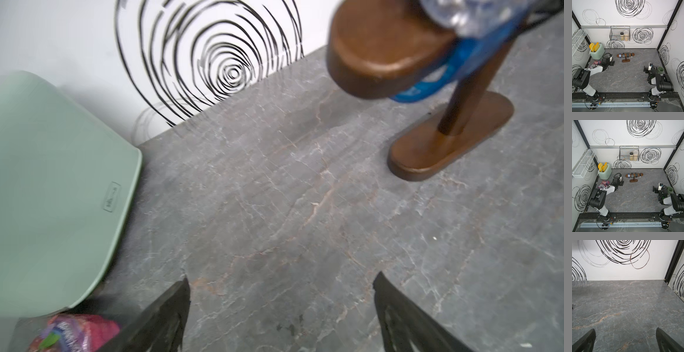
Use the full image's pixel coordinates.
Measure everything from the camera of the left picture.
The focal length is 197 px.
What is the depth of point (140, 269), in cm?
24.0
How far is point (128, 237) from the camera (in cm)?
27.1
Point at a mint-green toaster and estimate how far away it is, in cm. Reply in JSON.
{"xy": [60, 188], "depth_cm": 21.0}
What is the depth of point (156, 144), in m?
0.366
